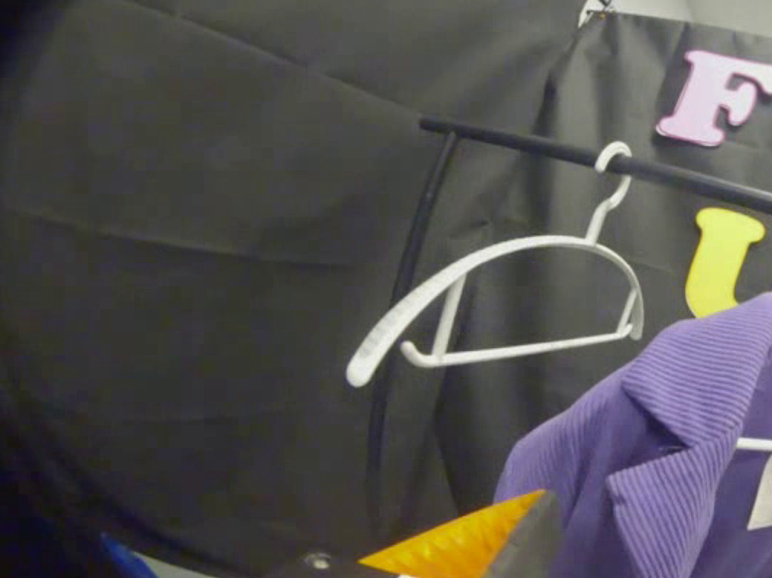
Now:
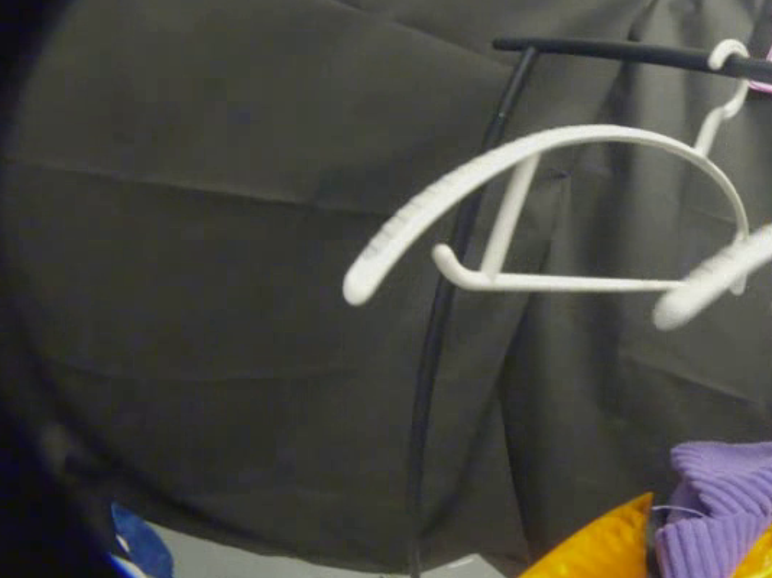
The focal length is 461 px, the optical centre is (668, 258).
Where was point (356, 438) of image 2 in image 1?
[309, 473]
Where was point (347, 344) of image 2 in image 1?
[293, 386]
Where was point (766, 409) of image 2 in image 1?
hidden
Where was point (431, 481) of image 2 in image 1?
[380, 511]
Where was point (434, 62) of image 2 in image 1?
[365, 117]
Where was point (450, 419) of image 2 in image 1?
[392, 453]
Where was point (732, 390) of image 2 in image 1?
hidden
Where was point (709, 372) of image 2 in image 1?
hidden
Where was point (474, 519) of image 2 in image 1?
hidden
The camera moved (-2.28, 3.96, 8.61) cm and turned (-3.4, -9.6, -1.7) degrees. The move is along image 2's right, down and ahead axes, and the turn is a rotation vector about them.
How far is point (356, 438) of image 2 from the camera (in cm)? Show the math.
In image 1: (309, 473)
Lens distortion: too large to triangulate
Depth by eye ≈ 72.2 cm
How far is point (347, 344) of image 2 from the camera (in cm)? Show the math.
In image 1: (293, 386)
Lens distortion: too large to triangulate
Depth by eye ≈ 70.4 cm
